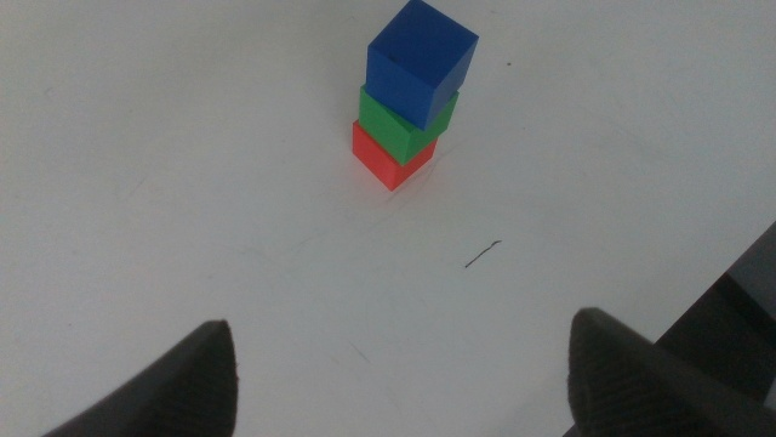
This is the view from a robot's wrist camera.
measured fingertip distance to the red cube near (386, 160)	0.295 metres
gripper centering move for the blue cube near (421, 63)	Right 0.016 metres and up 0.035 metres
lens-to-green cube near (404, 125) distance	0.353 metres
